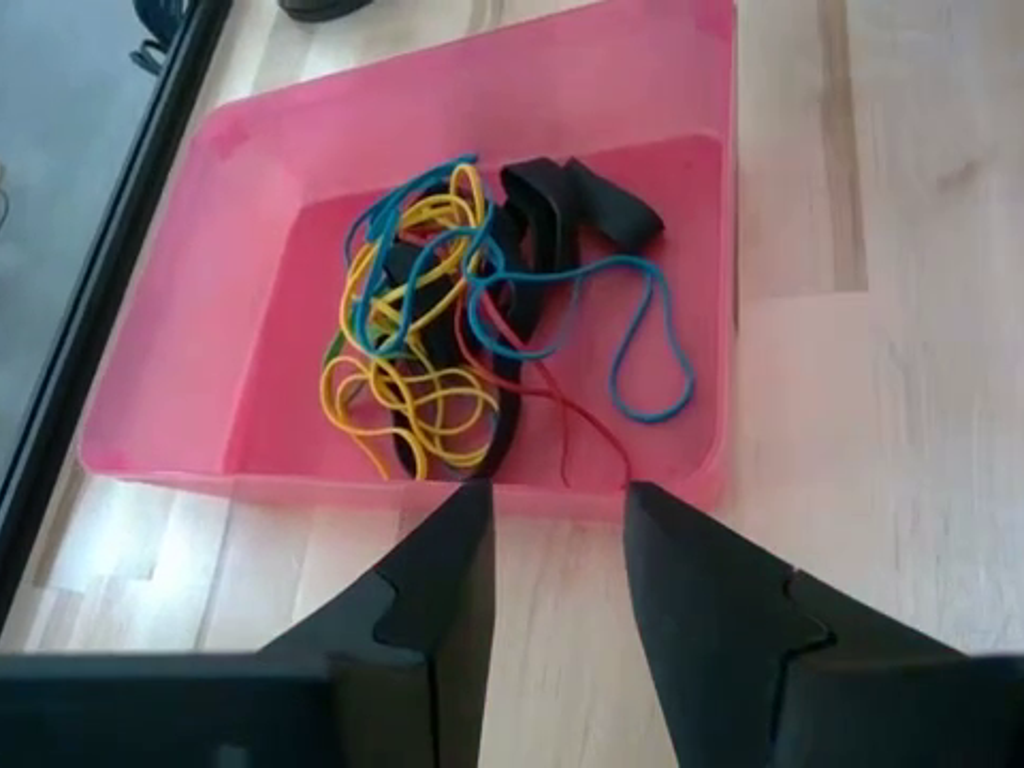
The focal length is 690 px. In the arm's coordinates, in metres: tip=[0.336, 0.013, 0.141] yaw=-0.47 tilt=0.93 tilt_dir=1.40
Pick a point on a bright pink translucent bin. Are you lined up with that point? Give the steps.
Bright pink translucent bin: at (600, 84)
Spot straight below the gripper: (690, 649)
Error right in the image ≈ 0.002 m
Error up in the image ≈ 0.208 m
Image right, in the arm's axes = (cos(yaw), sin(yaw)) = (cos(-0.47), sin(-0.47)) = (0.892, -0.453)
Image up, in the arm's axes = (-sin(yaw), cos(yaw)) = (0.453, 0.892)
Move = error right · image right + error up · image up = 0.002 · (0.892, -0.453) + 0.208 · (0.453, 0.892) = (0.096, 0.185) m
Goal = tip + move = (0.336, 0.013) + (0.096, 0.185) = (0.432, 0.198) m
Distance to move = √(0.096² + 0.185²) = 0.208 m
Lined up (within 0.02 m)? 0.208 ≥ 0.02, so no
